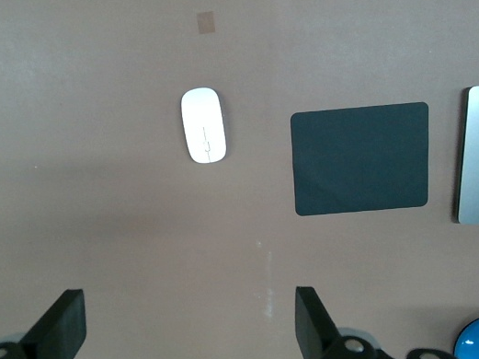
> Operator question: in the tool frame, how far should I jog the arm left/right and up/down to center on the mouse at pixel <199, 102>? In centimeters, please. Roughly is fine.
1 centimeter left / 11 centimeters up.
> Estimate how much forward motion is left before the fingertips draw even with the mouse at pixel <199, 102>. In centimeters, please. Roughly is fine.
Approx. 37 centimeters.
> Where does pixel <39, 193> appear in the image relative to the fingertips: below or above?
Pixel <39, 193> appears above the fingertips in the image.
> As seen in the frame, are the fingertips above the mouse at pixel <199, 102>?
No.
